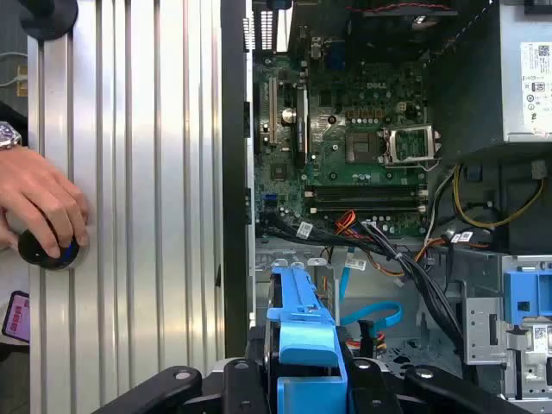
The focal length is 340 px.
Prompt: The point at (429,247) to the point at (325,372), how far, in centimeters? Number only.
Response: 37.3

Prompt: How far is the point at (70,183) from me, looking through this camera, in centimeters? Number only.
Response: 44.5

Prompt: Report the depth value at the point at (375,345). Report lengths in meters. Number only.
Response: 0.287

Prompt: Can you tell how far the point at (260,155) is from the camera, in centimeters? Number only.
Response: 45.0

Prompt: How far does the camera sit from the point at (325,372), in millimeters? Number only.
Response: 109

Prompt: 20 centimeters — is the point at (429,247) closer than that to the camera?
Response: No

